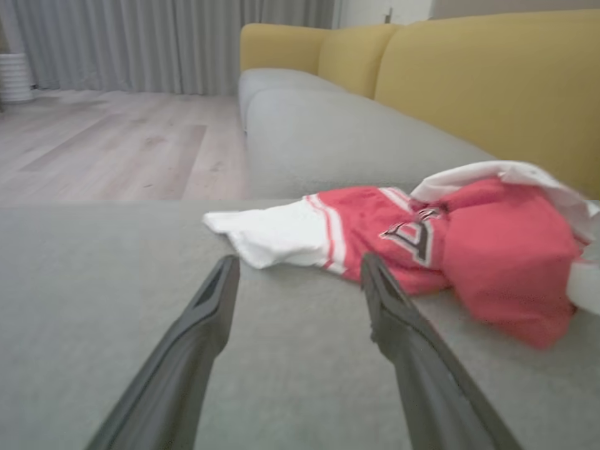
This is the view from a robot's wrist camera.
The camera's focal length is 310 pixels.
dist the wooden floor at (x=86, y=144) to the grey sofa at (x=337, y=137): 61.8in
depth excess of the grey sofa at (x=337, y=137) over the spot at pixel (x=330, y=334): 20.0in
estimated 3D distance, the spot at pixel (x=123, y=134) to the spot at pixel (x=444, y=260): 81.9in
